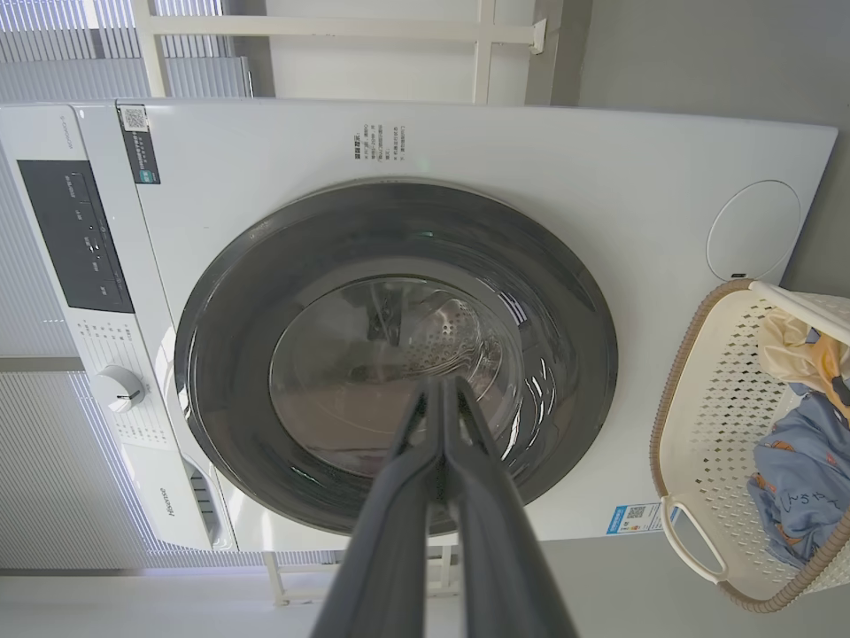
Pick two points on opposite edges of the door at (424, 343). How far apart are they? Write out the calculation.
Real size ≈ 41.6 cm
Endpoints: (186, 388), (607, 310)
Size in pixels = √((607 − 186)² + (388 − 310)²) = 428 px
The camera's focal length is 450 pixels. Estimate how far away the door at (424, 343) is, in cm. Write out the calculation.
Distance = focal length × real size ÷ size in pixels = 450 × 41.6 ÷ 428 = 43.7 cm
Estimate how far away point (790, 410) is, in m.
0.472
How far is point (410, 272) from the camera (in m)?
0.408
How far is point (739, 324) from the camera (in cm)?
44.0
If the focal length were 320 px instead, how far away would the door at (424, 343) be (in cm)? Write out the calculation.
Distance = focal length × real size ÷ size in pixels = 320 × 41.6 ÷ 428 = 31.1 cm
